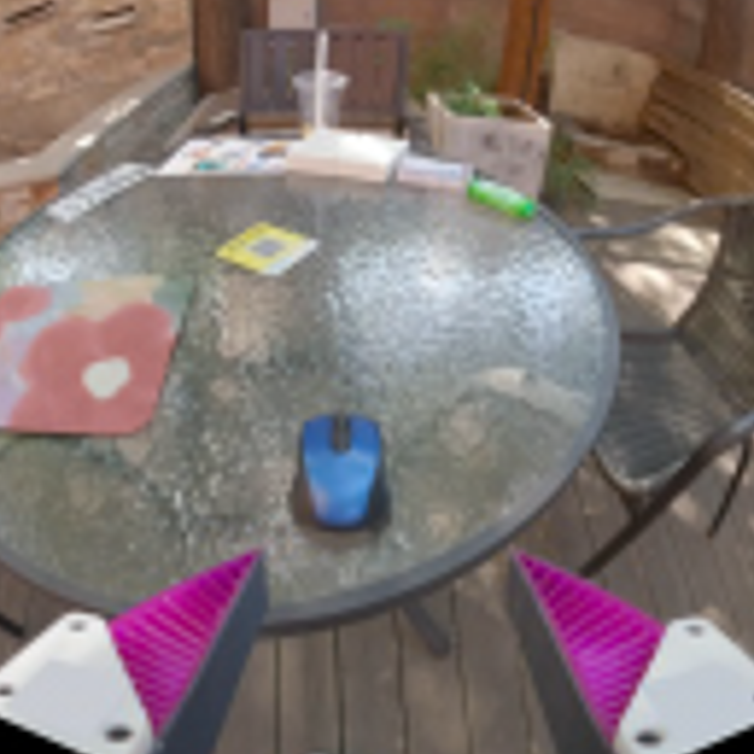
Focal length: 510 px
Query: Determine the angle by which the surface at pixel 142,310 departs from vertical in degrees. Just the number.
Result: 89
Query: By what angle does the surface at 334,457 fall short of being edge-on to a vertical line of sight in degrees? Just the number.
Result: 82
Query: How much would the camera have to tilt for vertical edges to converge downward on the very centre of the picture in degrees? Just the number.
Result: 44
